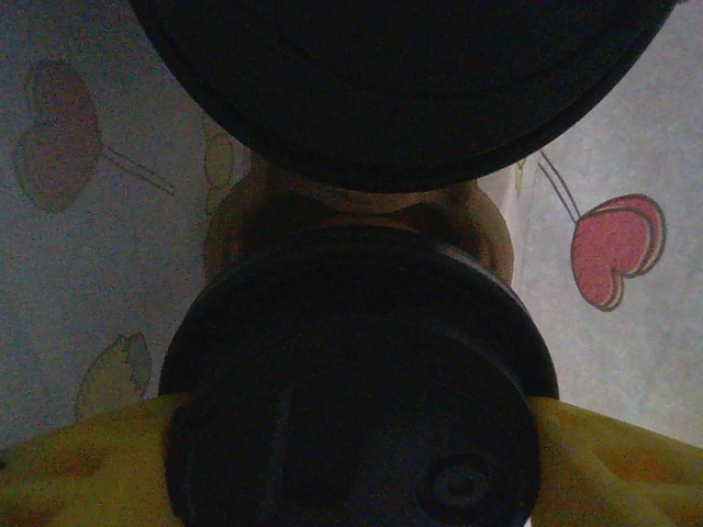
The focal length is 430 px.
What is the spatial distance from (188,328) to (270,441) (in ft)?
0.088

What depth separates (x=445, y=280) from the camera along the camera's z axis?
74 mm

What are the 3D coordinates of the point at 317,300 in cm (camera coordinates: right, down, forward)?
(-0.6, 0.6, 7.1)

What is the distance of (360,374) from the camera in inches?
2.49

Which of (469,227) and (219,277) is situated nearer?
(219,277)

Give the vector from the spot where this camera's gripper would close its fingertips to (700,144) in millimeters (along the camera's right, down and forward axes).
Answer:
(76, -61, 1)

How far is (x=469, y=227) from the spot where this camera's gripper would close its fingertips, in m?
0.050

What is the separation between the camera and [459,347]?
64 mm

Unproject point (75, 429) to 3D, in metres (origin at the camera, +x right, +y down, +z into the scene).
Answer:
(-0.045, 0.027, 0.068)

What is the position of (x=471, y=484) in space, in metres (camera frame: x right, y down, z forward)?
(0.020, 0.036, 0.069)

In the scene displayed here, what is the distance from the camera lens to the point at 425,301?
7.2 cm

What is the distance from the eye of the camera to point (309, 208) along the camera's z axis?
0.327 feet

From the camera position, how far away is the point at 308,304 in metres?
0.071

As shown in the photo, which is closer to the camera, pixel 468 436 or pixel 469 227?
pixel 468 436

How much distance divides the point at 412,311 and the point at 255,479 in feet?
0.117

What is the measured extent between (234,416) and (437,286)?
1.54 inches

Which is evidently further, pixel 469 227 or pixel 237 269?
pixel 469 227

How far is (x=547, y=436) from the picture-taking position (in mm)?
72

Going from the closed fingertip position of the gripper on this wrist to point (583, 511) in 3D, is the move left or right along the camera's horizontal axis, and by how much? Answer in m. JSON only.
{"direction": "right", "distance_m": 0.030}

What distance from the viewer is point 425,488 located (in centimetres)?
6.8

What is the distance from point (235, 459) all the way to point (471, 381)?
3.9 centimetres

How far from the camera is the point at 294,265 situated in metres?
0.073

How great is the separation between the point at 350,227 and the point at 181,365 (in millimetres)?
41
